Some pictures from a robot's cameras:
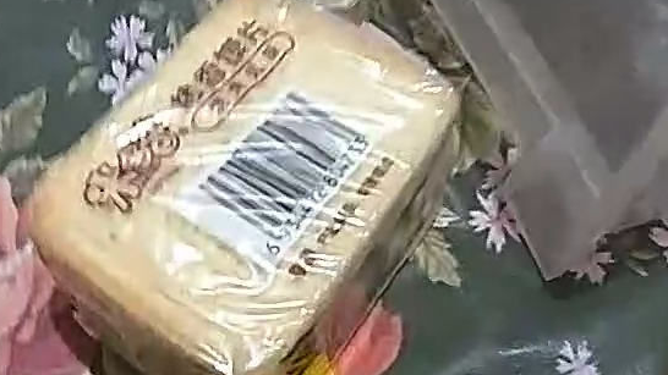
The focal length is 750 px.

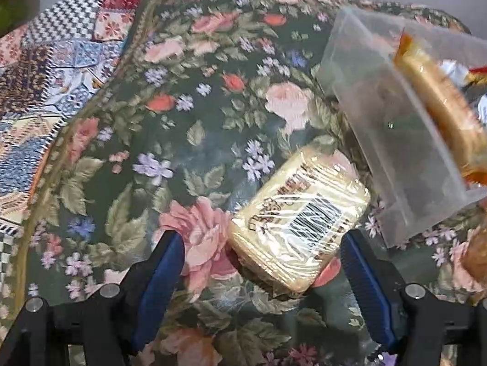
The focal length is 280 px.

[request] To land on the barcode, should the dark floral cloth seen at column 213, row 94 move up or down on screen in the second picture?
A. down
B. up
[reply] A
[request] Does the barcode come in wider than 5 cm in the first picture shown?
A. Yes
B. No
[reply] B
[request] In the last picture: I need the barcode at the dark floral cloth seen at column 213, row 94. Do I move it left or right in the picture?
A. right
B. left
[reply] B
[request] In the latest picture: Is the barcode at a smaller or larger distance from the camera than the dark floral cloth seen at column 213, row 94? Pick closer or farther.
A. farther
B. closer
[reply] B
